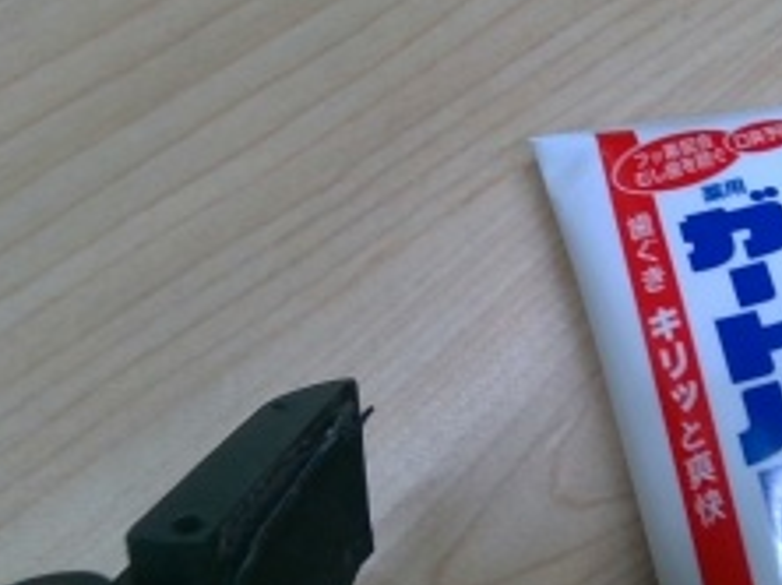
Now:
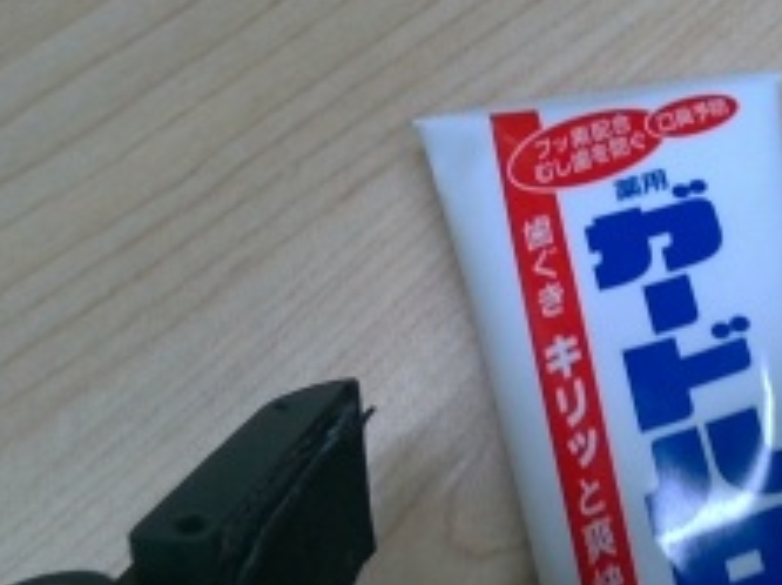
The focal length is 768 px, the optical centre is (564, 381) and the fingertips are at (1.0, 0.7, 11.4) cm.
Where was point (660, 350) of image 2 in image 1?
[745, 320]
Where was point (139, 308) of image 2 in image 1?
[292, 290]
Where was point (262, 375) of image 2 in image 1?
[396, 347]
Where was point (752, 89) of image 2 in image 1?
out of view
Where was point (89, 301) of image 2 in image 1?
[251, 284]
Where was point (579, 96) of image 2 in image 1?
[664, 121]
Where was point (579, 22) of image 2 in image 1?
[660, 62]
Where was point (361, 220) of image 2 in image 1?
[479, 221]
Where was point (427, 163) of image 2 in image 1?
[539, 173]
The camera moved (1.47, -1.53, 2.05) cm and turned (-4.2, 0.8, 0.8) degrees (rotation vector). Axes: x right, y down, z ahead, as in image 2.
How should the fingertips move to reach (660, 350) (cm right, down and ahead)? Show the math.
Match in image 1: (745, 320)
Lens distortion: small
Without the rotation = (745, 320) rotated by (4.2, -0.8, -0.8) degrees = (734, 261)
Shift in y = 261 - 350 = -89 px
Pixels from centre = 261 - 381 = -120 px
Depth = (focal length × move down - pixels from centre × move ahead) / shift = (768 × (-1.53) - (-120) × 2.05) / (-89) = (-1175.04 - (-246)) / (-89) = -929.04 / (-89) = 10.4 cm
Right of the camera = (x - centre x) × depth / focal length = (660 - 564) × 10.4 / 768 = 1.3 cm
Down from the camera = (y - centre y) × depth / focal length = (350 - 381) × 10.4 / 768 = -0.4 cm
Offset = (right, down, depth) - fingertips = (1.3, -0.4, 10.4) - (1.0, 0.7, 11.4) = (0.3, -1.1, -1.0) cm
Between the fingers? maybe
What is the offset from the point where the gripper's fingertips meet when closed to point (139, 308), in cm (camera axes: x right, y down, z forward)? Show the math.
Match in image 1: (292, 290)
Lens distortion: small
Without the rotation = (292, 290) rotated by (4.2, -0.8, -0.8) degrees = (275, 236)
Shift in x = 275 - 139 = 136 px
Pixels from centre = 275 - 564 = -289 px
Depth = (focal length × move right - pixels from centre × move ahead) / shift = (768 × 1.47 - (-289) × 2.05) / 136 = (1128.96 - (-592.45)) / 136 = 1721.41 / 136 = 12.7 cm
Right of the camera = (x - centre x) × depth / focal length = (139 - 564) × 12.7 / 768 = -7.0 cm
Down from the camera = (y - centre y) × depth / focal length = (308 - 381) × 12.7 / 768 = -1.2 cm
Offset = (right, down, depth) - fingertips = (-7.0, -1.2, 12.7) - (1.0, 0.7, 11.4) = (-8.0, -1.9, 1.3) cm
Between the fingers? no
